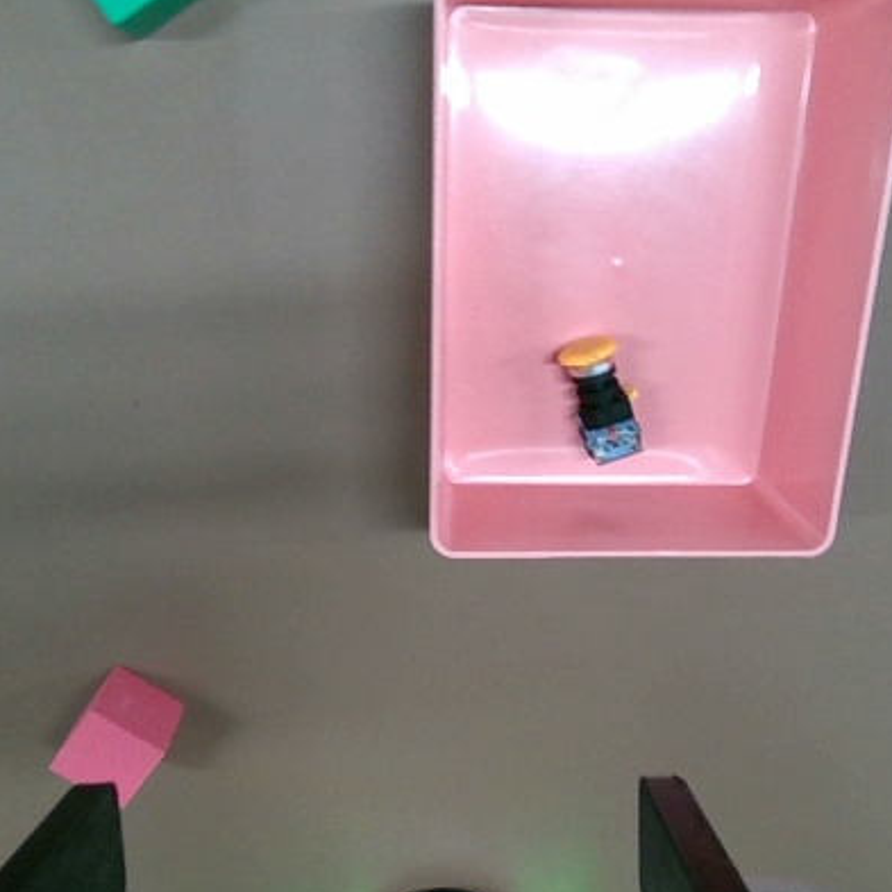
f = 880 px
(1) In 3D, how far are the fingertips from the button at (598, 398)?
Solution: 17.0 in.
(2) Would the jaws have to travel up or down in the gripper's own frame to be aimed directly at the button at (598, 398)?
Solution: Up.
